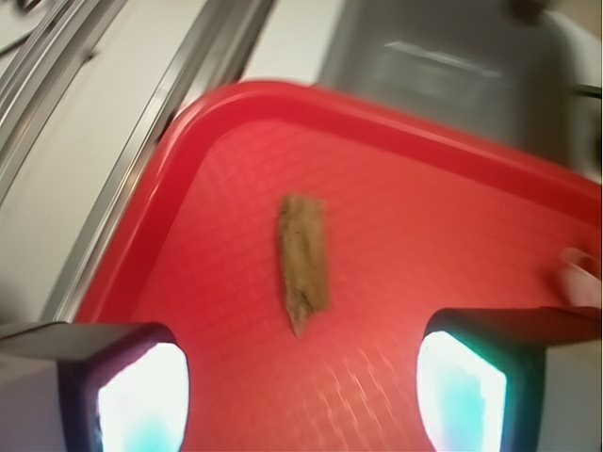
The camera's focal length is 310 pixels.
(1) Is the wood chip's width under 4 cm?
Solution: Yes
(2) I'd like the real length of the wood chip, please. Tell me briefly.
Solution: 6.4 cm.
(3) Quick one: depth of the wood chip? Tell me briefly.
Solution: Roughly 15.6 cm from the viewpoint.
